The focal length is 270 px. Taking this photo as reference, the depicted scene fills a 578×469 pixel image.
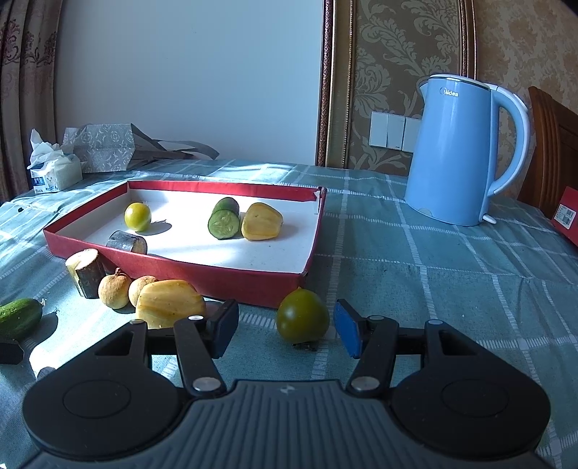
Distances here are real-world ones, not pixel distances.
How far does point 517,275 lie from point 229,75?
2.679ft

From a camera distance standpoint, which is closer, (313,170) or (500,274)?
(500,274)

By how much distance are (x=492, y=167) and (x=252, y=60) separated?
659 millimetres

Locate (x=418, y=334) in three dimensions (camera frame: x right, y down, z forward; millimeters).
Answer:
(47, 33, 83)

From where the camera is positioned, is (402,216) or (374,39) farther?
(374,39)

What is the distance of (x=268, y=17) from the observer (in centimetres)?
56.8

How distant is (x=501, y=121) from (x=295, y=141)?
62.6 cm

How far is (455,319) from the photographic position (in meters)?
0.189

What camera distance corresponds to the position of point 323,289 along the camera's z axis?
22.5cm

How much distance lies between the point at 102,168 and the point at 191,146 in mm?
241

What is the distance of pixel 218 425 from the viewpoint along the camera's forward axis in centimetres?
4.3

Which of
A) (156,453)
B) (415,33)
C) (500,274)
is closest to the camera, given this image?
(156,453)

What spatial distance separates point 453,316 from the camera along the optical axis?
0.192 meters

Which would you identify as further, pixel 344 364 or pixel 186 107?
pixel 186 107

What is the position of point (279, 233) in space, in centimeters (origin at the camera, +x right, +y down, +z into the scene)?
(-0.8, -0.8, 30.2)

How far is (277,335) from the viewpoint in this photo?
180 mm

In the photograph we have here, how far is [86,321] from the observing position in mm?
169

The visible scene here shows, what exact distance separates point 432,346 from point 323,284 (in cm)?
16.4

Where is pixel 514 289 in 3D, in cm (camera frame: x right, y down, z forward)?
(24.9, 5.3, 21.2)

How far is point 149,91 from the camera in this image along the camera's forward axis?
0.743 meters

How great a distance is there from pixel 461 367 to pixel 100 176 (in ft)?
2.424

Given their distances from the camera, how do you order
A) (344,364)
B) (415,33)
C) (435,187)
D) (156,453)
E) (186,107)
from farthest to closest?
(186,107), (415,33), (435,187), (344,364), (156,453)

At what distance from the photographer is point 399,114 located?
583 millimetres
